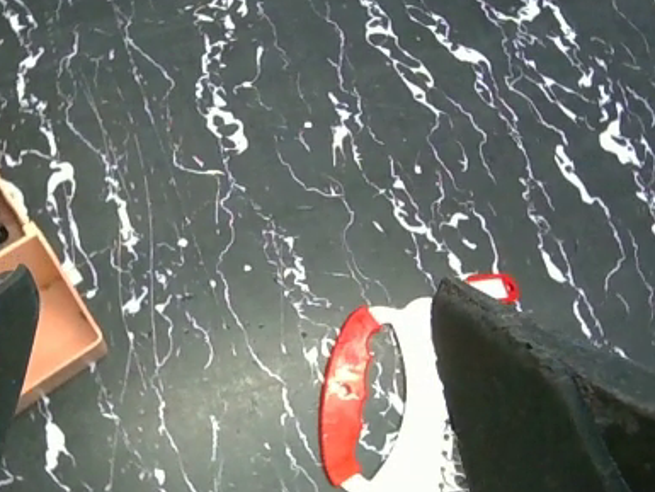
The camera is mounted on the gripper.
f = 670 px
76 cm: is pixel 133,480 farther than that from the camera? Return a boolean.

False

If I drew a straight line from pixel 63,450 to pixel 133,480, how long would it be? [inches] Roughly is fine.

2 in

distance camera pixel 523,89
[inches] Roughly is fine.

23 in

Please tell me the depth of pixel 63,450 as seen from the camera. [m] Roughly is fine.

0.40 m

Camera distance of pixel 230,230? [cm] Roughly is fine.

47 cm

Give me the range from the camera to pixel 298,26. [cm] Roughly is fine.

55 cm

